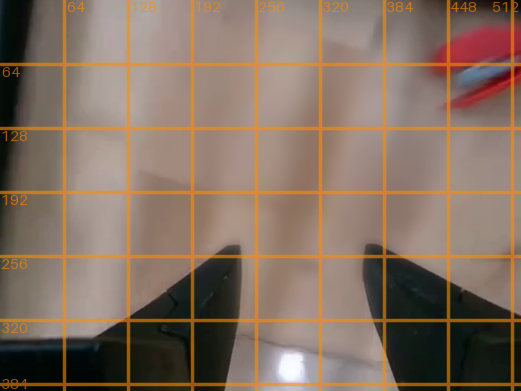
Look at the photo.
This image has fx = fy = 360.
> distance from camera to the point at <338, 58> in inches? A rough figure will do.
6 inches
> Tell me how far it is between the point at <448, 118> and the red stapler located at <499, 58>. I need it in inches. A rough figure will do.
1 inch
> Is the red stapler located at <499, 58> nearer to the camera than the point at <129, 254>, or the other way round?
The red stapler located at <499, 58>
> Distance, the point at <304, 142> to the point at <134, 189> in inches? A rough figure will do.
3 inches
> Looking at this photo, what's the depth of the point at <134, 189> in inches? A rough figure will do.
7 inches
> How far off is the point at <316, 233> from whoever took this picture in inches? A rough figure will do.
6 inches
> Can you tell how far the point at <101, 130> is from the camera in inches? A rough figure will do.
6 inches
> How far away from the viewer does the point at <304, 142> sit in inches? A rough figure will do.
6 inches
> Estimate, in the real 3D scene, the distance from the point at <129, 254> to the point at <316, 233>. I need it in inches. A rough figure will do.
4 inches
